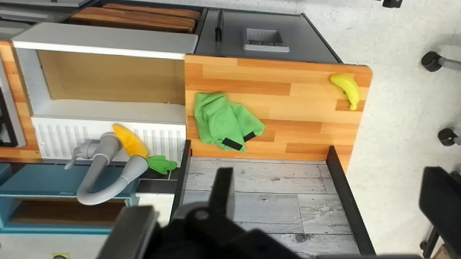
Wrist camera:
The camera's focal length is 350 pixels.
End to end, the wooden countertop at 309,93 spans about 38.2 cm.
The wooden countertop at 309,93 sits 73.1 cm from the camera.
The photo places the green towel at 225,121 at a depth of 70.7 cm.
